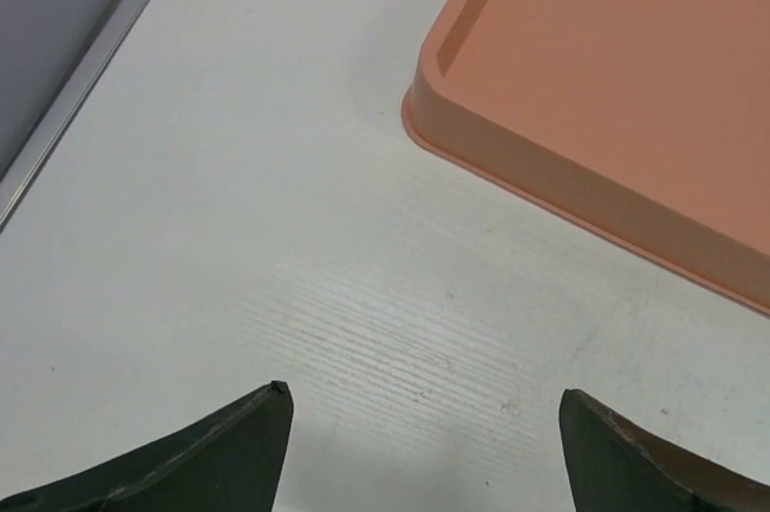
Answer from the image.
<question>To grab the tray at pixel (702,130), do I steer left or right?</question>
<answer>Relative to my fingers, the tray at pixel (702,130) is on my right.</answer>
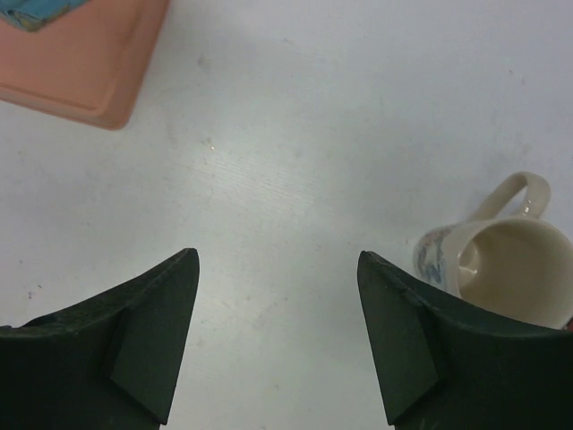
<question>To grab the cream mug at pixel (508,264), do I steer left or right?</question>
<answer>Relative to my fingers, the cream mug at pixel (508,264) is on my right.</answer>
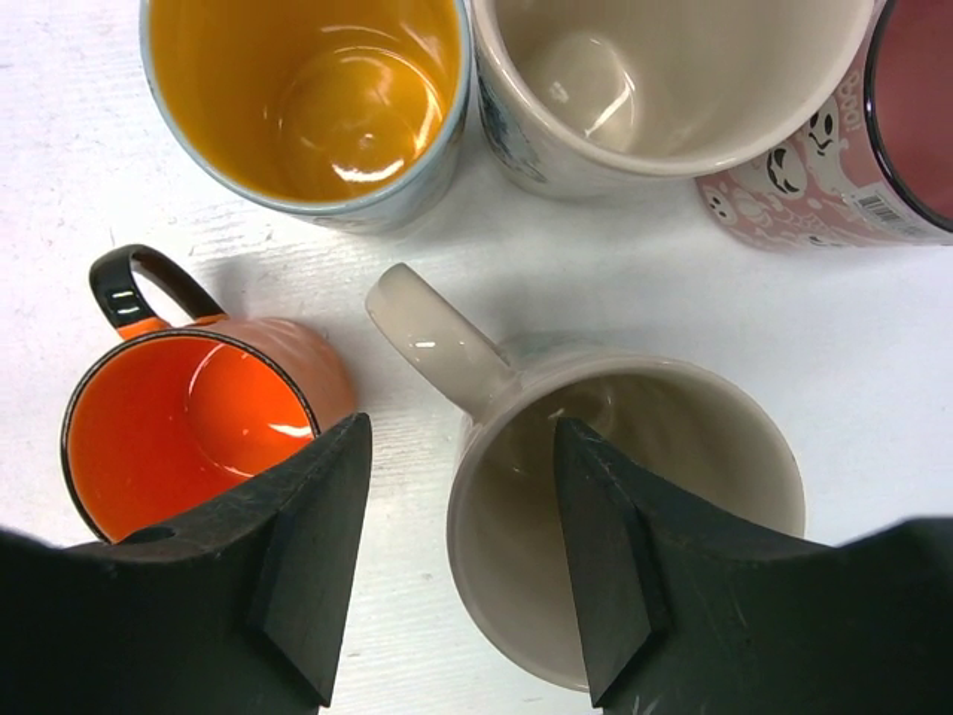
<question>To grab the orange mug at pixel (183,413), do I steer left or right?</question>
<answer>Relative to my fingers, the orange mug at pixel (183,413) is on my left.</answer>
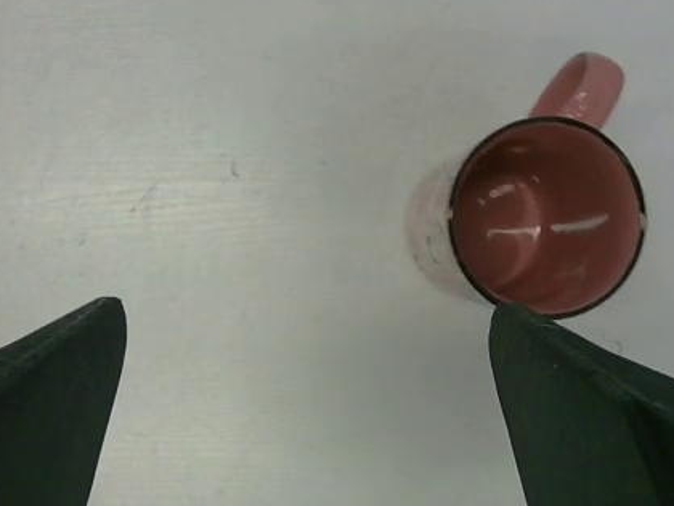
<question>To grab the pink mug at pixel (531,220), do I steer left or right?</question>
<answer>Relative to my fingers, the pink mug at pixel (531,220) is on my right.</answer>
